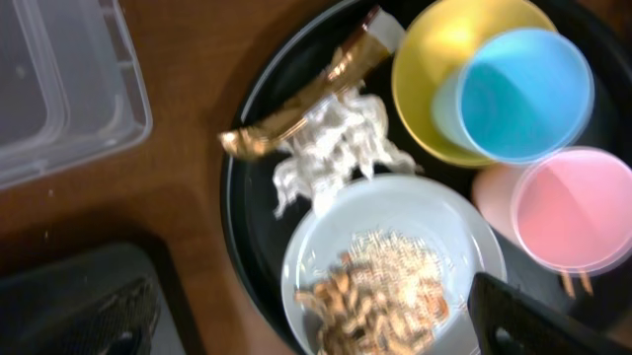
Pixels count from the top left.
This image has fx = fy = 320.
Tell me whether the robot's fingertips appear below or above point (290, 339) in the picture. The robot's fingertips appear above point (290, 339) in the picture.
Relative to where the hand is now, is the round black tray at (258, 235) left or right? Left!
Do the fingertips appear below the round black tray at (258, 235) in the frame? Yes.
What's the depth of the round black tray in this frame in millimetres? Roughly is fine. 287 mm, roughly.
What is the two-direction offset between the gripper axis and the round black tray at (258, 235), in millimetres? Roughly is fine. It's 52 mm left and 100 mm down.
